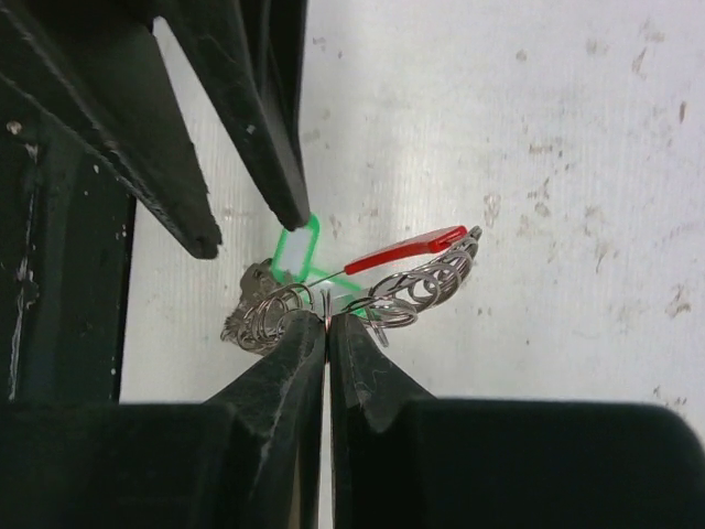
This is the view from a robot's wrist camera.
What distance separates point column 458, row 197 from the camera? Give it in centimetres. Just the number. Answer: 30.6
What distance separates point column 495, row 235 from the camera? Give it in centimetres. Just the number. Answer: 30.6
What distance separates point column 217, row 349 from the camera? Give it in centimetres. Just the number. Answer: 29.9
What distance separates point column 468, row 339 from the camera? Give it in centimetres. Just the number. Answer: 30.4
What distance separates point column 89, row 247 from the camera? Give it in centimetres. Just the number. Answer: 29.7
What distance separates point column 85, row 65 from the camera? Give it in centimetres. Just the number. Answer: 10.2
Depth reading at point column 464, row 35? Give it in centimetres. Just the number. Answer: 31.0
